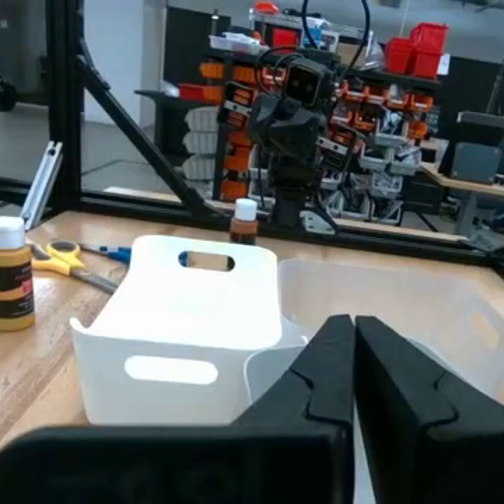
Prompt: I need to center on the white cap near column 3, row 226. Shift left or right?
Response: left

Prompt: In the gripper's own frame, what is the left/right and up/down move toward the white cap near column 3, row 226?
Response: left: 0.261 metres and down: 0.052 metres

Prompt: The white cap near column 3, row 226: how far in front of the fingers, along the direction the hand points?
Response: 0.257 metres

